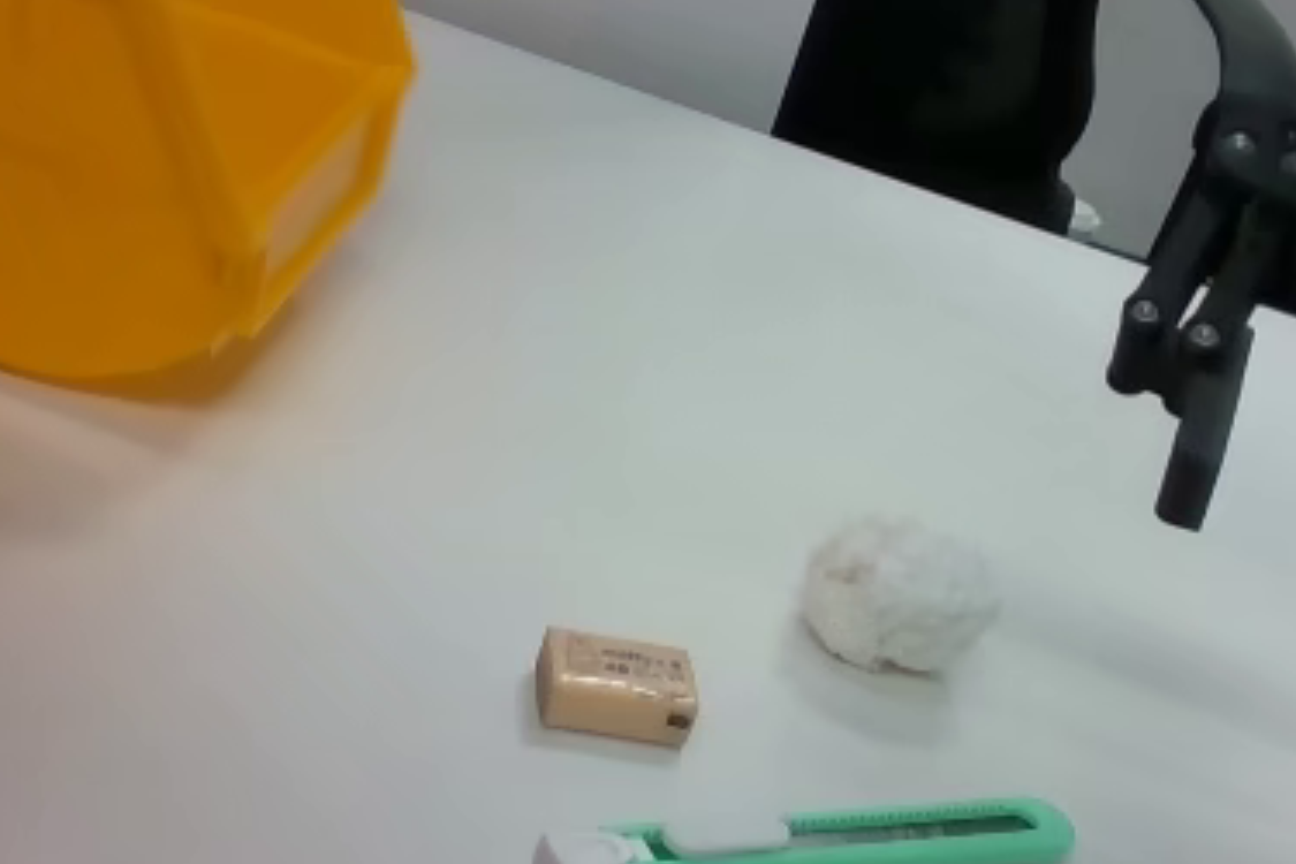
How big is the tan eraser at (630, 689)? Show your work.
Physical size ≈ 3.3 cm
Edges: (538, 675), (695, 700)
Apparent size = √((695 - 538)² + (700 - 675)²) = 159 px
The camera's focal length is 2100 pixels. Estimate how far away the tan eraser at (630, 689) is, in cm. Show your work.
Depth = focal length × physical size / apparent size = 2100 × 3.3 / 159 = 43.6 cm
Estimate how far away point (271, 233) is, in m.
0.485
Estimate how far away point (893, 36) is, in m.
1.691
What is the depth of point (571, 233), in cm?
66.4
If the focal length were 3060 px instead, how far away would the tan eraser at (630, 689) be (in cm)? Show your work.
Depth = focal length × physical size / apparent size = 3060 × 3.3 / 159 = 63.5 cm
